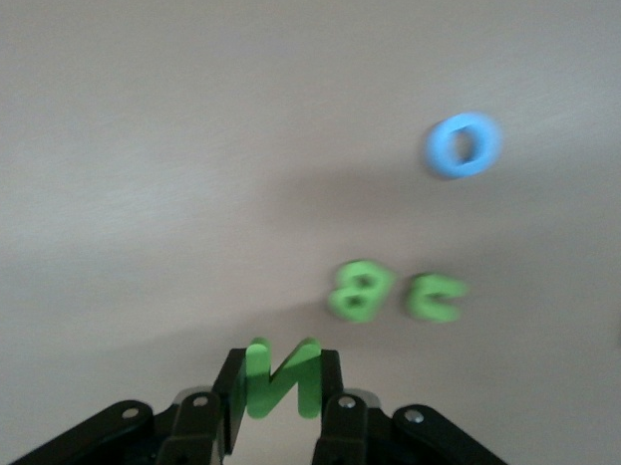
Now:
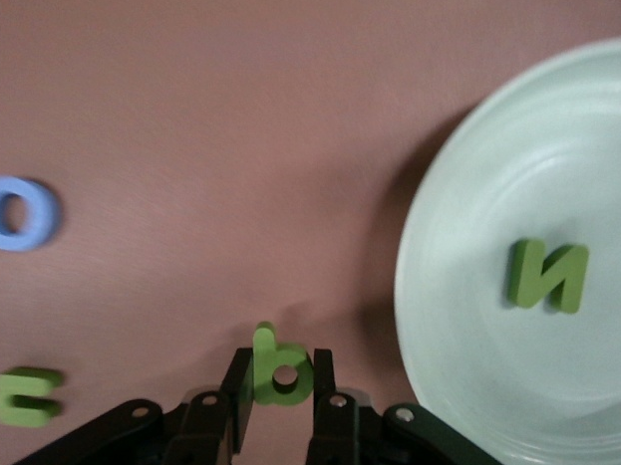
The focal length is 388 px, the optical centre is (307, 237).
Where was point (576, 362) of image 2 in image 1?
out of view
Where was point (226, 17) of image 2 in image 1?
out of view
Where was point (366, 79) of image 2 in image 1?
out of view
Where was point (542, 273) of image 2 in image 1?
out of view
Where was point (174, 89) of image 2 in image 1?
[605, 61]
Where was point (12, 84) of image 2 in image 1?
[478, 38]
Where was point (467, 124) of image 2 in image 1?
out of view
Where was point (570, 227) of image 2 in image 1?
out of view
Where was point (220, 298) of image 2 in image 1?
[599, 239]
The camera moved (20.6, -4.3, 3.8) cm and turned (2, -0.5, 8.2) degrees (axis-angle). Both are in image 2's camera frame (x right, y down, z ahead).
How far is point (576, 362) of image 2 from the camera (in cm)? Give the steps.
In image 1: out of view, so can't triangulate
Depth by eye ≈ 18.1 cm
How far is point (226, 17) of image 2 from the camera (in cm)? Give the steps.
In image 1: out of view, so can't triangulate
Depth by eye ≈ 16.9 cm
